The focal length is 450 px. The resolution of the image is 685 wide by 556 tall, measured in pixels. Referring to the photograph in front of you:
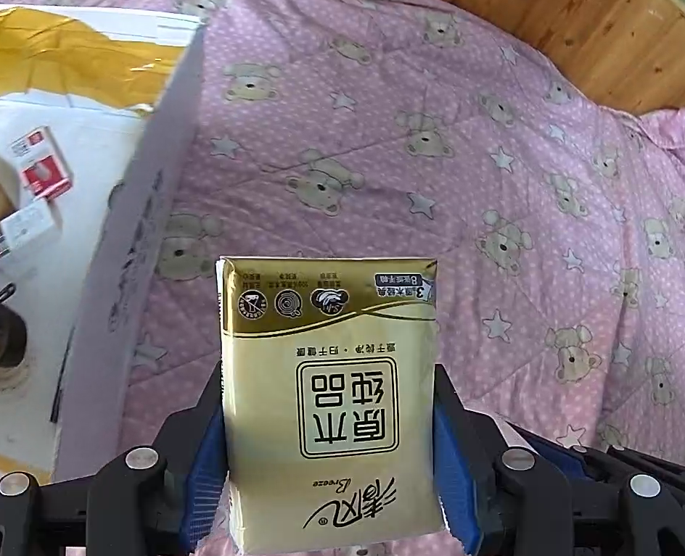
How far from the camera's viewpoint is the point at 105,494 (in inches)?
2.54

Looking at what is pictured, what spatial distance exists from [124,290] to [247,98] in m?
0.238

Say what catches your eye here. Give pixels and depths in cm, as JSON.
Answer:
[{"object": "pink bear-print quilt", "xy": [474, 172], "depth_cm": 42.7}, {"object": "gold tissue pack", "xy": [327, 389], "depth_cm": 9.9}, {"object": "white cardboard box", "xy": [133, 230], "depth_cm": 22.7}]

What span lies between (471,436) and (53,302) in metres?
0.302

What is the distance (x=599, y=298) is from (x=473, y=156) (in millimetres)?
202

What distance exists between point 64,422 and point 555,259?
1.404ft

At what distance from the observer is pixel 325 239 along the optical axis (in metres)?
0.355

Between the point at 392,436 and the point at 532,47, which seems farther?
the point at 532,47

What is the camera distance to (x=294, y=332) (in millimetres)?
99

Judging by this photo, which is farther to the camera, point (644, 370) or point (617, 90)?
point (617, 90)

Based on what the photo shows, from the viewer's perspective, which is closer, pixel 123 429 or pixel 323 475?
pixel 323 475

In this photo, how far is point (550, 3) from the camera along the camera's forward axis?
17.15 inches

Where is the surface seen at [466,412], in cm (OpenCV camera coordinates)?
(2.9, 3.1, 9.8)

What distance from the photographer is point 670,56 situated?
1.427ft

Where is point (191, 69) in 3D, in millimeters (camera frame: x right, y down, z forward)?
(-101, -140, 262)

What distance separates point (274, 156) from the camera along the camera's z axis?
37.1cm

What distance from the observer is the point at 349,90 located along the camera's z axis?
1.386 feet

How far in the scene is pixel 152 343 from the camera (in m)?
0.288
